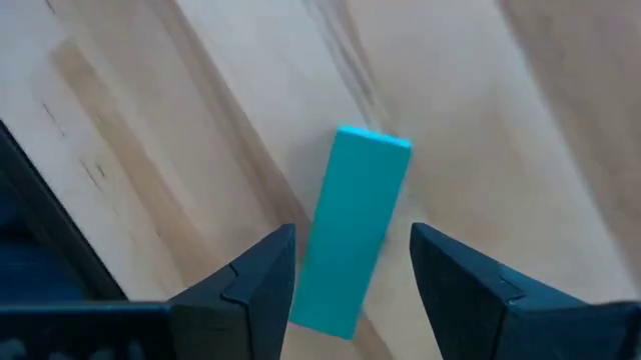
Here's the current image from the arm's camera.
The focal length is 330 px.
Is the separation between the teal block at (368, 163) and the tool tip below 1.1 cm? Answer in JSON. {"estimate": false}
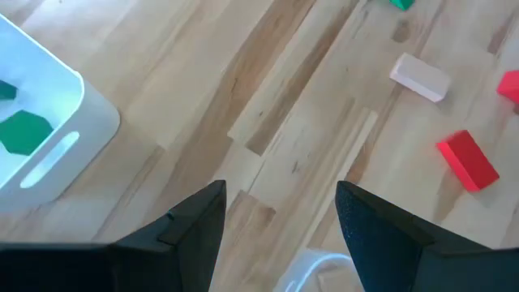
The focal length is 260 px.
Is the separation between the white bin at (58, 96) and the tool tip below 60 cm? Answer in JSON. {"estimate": true}
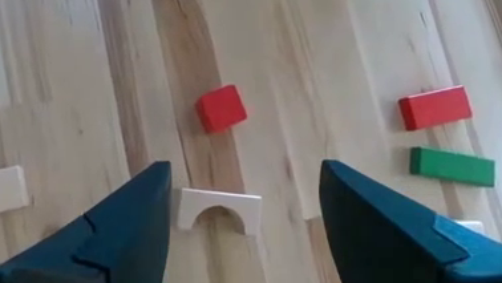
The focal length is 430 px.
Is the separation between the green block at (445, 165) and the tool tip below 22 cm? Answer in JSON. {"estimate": false}
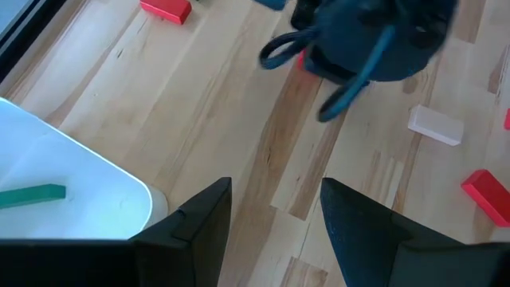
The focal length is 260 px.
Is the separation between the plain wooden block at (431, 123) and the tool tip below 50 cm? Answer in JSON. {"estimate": true}
